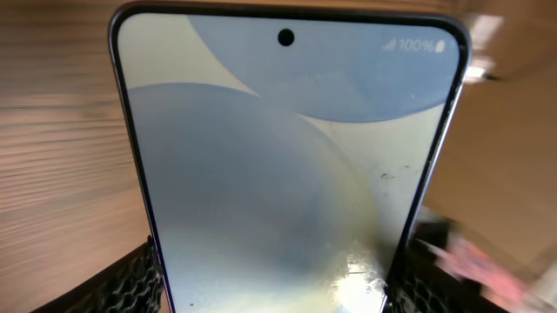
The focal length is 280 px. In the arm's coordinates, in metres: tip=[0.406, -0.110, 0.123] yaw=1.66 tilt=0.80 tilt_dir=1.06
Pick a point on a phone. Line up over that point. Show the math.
Phone: at (289, 101)
Where the gripper would land: (276, 257)
Error right in the picture ≈ 0.013 m
Error up in the picture ≈ 0.052 m
Picture right, in the arm's axes = (cos(yaw), sin(yaw)) = (cos(1.66), sin(1.66)) = (-0.089, 0.996)
Picture up, in the arm's axes = (-sin(yaw), cos(yaw)) = (-0.996, -0.089)
Move = error right * picture right + error up * picture up = 0.013 * (-0.089, 0.996) + 0.052 * (-0.996, -0.089) = (-0.053, 0.008) m
Goal = tip + move = (0.406, -0.110) + (-0.053, 0.008) = (0.353, -0.102) m
Distance to move = sqrt((-0.053)^2 + 0.008^2) = 0.054 m
Lined up before moving (within 0.02 m)? 0.054 >= 0.02, so no
